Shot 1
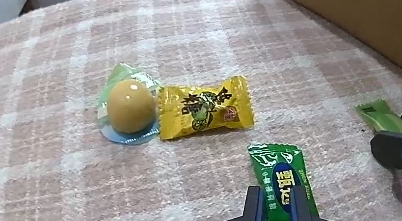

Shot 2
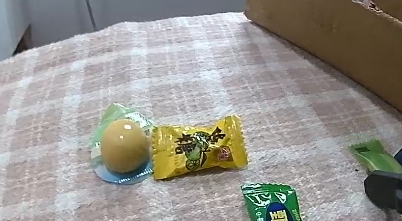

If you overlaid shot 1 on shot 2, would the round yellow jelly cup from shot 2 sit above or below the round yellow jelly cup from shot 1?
below
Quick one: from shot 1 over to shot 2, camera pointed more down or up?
up
